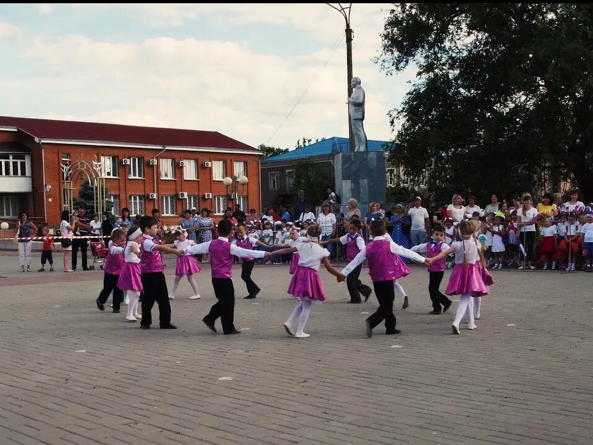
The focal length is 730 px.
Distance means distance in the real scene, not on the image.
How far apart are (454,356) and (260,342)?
100 inches

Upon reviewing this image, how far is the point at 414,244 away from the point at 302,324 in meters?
11.4

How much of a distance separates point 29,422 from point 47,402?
66 cm

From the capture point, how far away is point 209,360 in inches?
329

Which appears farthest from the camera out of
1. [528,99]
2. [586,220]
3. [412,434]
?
[528,99]

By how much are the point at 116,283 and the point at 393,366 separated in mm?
6700

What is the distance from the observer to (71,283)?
18179mm

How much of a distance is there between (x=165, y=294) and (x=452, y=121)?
786 inches

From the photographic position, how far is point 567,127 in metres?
26.3

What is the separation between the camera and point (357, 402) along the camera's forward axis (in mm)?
6401

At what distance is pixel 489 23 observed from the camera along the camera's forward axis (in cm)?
2740

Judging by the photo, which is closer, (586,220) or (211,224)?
(586,220)

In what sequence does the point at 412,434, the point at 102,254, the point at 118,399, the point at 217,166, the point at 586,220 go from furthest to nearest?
the point at 217,166, the point at 102,254, the point at 586,220, the point at 118,399, the point at 412,434

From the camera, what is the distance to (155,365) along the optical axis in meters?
8.14

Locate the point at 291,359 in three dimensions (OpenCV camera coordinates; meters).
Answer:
(-0.05, 1.56, 8.37)

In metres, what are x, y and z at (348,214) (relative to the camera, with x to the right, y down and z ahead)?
(1.45, -0.21, 20.53)

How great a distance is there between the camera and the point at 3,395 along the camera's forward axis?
6.82m

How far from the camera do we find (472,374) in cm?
740

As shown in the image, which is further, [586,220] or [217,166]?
[217,166]

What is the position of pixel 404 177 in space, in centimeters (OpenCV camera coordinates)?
(464, -196, 3190)

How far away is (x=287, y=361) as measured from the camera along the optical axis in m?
8.26

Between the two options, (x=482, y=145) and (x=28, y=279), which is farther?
(x=482, y=145)

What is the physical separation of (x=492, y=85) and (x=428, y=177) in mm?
4551
